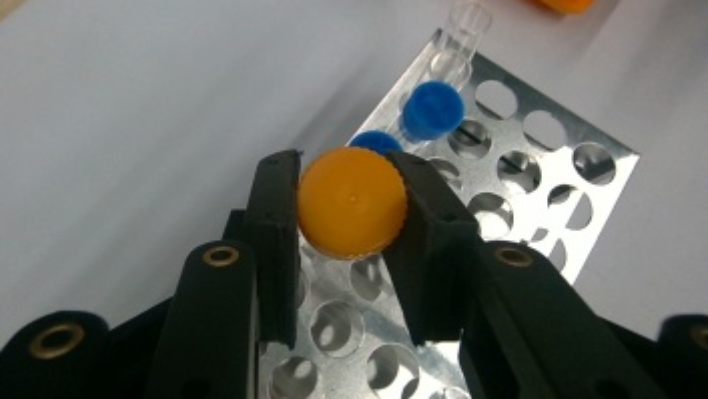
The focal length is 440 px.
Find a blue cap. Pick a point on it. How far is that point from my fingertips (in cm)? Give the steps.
Where the fingertips would meet: pixel (340, 183), depth: about 11.2 cm
Blue cap: pixel (432, 113), depth: about 10.9 cm
Forward = object depth - fingertip depth = 10.9 - 11.2 = -0.3 cm
Right of the fingertips: about 2.3 cm
Down from the fingertips: about -1.8 cm
Straight-line distance = sqrt(forward^2 + right^2 + down^2) = sqrt((-0.3)^2 + 2.3^2 + (-1.8)^2) = 2.9 cm
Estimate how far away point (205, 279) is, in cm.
6.6
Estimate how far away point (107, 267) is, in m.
0.23
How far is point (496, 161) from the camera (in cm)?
17.6
